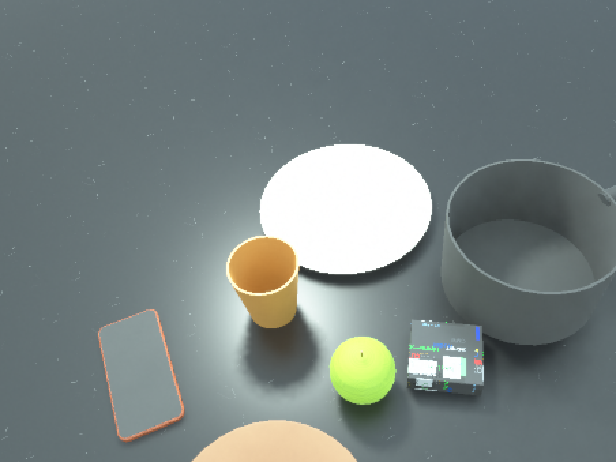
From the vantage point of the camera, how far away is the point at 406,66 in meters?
1.078

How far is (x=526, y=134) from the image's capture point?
37.14 inches

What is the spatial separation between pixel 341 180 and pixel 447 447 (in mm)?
412

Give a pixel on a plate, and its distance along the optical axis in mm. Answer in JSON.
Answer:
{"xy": [346, 207], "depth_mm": 875}

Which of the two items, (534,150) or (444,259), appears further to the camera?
(534,150)

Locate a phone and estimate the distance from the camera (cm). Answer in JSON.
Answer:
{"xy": [139, 375], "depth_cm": 73.3}

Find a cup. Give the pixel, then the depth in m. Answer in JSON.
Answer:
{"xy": [265, 274], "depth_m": 0.779}

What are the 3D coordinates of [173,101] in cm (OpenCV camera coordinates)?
(-23.7, -22.9, 107.1)

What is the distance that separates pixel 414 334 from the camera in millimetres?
712

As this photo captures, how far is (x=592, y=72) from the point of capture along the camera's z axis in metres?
1.022

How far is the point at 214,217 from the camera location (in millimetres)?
892

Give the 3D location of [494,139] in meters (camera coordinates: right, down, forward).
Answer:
(0.291, -0.143, 0.942)

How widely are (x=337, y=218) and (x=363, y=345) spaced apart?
0.244 meters

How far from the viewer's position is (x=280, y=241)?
73.3 cm

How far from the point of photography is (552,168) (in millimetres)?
747

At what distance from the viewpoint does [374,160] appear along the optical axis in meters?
0.918

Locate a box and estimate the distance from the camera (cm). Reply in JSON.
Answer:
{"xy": [446, 357], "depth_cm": 69.0}

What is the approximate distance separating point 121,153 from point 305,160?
0.310 m

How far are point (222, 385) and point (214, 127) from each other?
1.524 feet
